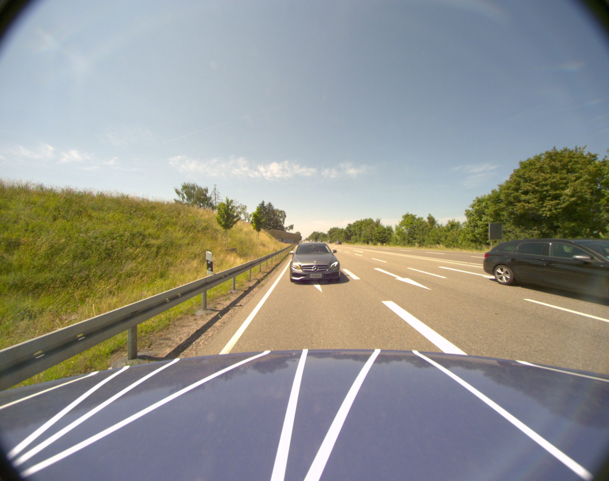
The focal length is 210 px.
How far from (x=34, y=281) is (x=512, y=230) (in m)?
35.1

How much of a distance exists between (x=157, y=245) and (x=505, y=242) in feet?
107

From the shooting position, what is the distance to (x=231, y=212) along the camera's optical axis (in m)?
21.2

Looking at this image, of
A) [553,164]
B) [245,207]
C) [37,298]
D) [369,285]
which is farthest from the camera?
[245,207]

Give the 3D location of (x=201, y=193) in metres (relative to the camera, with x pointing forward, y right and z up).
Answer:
(56.94, -27.71, 13.22)

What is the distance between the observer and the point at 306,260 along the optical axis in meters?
8.28

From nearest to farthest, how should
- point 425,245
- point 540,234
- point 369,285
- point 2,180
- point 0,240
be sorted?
point 369,285 < point 0,240 < point 2,180 < point 540,234 < point 425,245

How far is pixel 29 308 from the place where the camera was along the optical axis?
7.54 metres

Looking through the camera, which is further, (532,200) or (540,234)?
(540,234)

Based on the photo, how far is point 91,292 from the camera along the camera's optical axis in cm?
951

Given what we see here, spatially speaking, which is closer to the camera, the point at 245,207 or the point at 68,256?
the point at 68,256

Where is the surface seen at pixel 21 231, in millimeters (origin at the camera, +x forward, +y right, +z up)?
(10571, -14039, 575)

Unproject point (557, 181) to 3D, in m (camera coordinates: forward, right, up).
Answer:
(17.04, 20.03, 4.86)

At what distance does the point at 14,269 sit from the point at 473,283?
1835cm

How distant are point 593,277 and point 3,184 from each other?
84.6 ft

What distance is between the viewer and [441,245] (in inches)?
1338

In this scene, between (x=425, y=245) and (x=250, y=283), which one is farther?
(x=425, y=245)

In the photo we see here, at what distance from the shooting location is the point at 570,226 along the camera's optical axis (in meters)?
16.8

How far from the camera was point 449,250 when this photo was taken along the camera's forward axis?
85.7 feet

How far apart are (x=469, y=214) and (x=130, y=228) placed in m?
36.0

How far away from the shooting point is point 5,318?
7.48 meters

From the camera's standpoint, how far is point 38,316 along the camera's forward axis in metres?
7.83

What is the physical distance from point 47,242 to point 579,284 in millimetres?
19666
